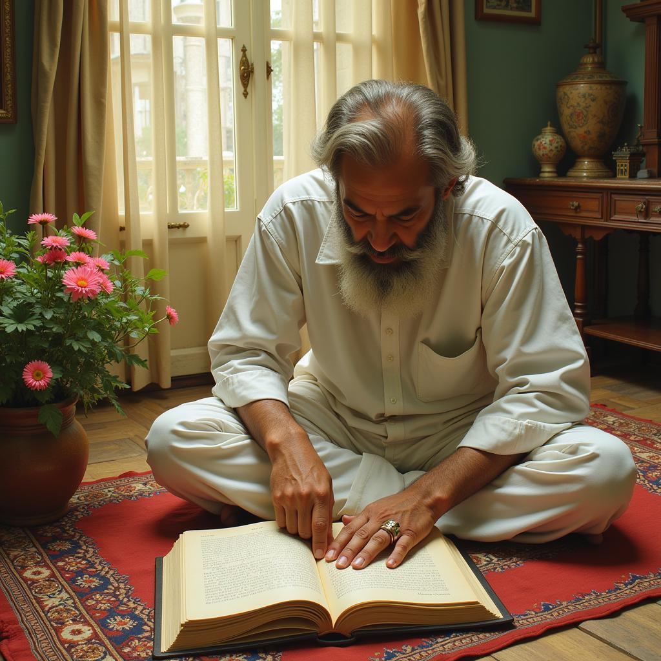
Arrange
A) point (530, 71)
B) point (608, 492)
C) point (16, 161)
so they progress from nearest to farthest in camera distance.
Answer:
1. point (608, 492)
2. point (16, 161)
3. point (530, 71)

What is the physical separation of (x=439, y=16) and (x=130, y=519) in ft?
8.83

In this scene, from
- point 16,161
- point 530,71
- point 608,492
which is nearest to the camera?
point 608,492

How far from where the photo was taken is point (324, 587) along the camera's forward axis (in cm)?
146

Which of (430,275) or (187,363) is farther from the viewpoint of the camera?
(187,363)

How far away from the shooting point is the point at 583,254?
3699 mm

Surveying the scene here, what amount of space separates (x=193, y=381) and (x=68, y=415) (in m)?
1.64

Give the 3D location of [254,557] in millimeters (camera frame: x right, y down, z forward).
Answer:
(-135, 401, 1500)

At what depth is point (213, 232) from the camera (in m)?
3.51

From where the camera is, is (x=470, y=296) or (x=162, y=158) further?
(x=162, y=158)

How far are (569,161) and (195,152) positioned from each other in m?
1.92

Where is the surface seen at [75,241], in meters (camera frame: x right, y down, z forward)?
(-0.62, -0.22, 2.07)

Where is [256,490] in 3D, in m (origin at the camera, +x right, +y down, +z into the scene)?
(-0.16, 0.35, 1.83)

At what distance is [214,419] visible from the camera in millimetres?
1894

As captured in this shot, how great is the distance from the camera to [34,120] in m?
3.08

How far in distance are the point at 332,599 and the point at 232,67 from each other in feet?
8.67

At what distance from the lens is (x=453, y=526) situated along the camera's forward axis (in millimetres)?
1806

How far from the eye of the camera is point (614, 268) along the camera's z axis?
421cm

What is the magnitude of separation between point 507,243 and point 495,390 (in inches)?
13.4

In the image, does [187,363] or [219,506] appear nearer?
[219,506]

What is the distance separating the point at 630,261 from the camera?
4102 millimetres

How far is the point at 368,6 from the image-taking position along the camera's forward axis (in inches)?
144

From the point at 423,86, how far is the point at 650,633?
1.17 m
